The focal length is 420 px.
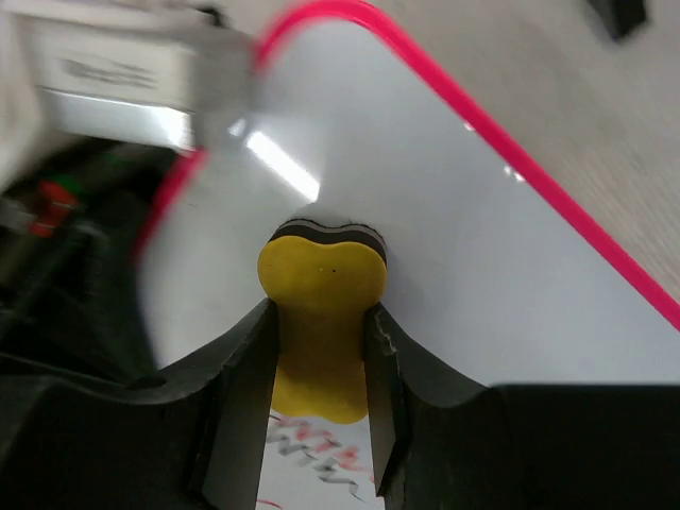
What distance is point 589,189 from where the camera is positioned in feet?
0.725

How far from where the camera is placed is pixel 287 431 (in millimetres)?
203

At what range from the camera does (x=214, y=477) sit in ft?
0.239

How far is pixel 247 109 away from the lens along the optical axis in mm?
134

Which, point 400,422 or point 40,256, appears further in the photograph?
point 40,256

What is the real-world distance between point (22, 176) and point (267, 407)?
0.092 meters

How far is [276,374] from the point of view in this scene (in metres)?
0.146

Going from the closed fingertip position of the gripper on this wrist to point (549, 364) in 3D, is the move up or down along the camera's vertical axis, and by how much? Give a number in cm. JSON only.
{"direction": "down", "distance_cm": 2.4}

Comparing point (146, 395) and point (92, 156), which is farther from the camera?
point (92, 156)

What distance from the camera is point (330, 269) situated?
0.412ft

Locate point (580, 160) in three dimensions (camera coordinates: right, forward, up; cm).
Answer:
(12.9, 22.1, 5.4)

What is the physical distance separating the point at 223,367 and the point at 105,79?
0.068m

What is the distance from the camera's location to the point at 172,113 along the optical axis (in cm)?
9.2

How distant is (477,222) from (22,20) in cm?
12.8

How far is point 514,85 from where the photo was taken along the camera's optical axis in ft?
0.753

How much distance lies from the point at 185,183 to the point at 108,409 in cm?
12.3

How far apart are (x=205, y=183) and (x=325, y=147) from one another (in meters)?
0.048

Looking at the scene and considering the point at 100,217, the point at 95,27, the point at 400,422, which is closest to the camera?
the point at 400,422

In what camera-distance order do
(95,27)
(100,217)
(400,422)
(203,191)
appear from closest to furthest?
(400,422)
(95,27)
(100,217)
(203,191)

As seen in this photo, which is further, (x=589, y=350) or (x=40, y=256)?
(x=589, y=350)

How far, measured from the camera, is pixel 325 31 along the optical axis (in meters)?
0.119

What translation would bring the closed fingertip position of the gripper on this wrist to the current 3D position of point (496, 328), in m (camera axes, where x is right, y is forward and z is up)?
(0.065, 0.005, -0.009)

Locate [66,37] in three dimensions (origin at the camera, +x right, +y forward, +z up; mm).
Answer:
(-58, 87, 47)

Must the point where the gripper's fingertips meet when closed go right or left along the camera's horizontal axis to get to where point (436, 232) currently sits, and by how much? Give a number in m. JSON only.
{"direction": "right", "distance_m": 0.039}

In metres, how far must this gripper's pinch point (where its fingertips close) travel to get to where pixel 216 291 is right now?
0.048

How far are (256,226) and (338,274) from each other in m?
0.046

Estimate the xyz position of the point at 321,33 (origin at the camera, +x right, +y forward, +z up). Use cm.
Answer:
(-0.5, 12.0, 6.6)
